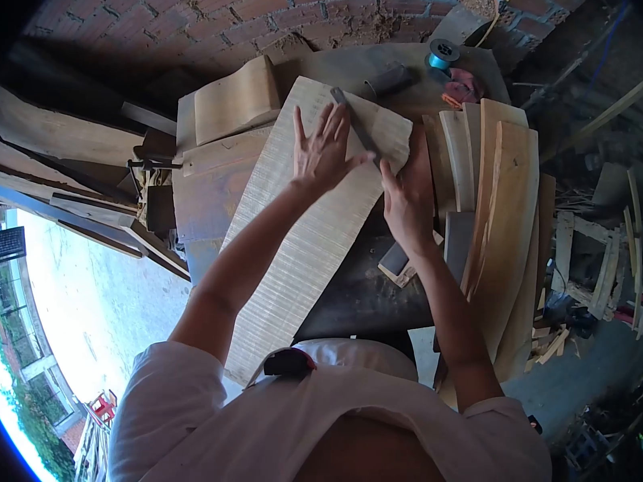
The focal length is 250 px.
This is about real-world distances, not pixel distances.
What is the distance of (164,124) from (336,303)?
832 millimetres

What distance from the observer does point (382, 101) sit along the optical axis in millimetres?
436

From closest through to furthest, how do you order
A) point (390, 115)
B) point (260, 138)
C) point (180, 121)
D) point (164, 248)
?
point (390, 115)
point (260, 138)
point (180, 121)
point (164, 248)

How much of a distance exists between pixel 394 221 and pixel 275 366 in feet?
0.861

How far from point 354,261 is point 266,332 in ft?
0.891

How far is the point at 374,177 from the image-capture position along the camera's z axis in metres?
0.422

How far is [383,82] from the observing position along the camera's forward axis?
42.4 cm

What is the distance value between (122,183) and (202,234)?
0.834 meters

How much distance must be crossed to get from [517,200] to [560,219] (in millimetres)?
1188

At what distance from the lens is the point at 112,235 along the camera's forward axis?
1209 millimetres

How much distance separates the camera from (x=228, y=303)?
0.288 m

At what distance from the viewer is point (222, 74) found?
79.8cm

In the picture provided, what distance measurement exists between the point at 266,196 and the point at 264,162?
65mm

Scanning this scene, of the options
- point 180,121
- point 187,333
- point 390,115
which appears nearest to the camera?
point 187,333

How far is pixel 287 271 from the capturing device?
499 millimetres

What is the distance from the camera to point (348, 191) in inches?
17.24

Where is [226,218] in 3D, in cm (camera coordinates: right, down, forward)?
(-21.9, -5.1, 54.1)

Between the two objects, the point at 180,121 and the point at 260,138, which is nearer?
the point at 260,138

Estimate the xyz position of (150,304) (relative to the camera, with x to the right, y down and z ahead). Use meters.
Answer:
(-1.321, 0.481, 1.523)

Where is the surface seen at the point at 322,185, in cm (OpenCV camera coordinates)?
(0.1, -8.5, 36.9)

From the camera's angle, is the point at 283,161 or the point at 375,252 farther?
the point at 375,252

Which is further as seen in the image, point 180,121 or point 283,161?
point 180,121

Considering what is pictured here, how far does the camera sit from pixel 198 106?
50.2 centimetres
